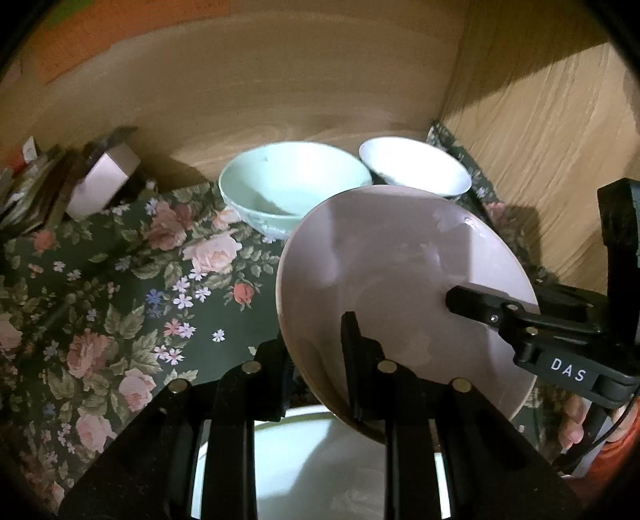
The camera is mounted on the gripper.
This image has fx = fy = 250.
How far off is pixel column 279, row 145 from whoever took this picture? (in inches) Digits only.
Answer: 10.4
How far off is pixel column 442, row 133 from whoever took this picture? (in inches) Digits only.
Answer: 12.2
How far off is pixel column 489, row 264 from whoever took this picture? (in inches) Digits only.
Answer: 5.8
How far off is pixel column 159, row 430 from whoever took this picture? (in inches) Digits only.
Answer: 1.8
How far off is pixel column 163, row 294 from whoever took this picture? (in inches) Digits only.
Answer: 6.9
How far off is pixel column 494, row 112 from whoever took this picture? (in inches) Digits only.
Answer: 8.9
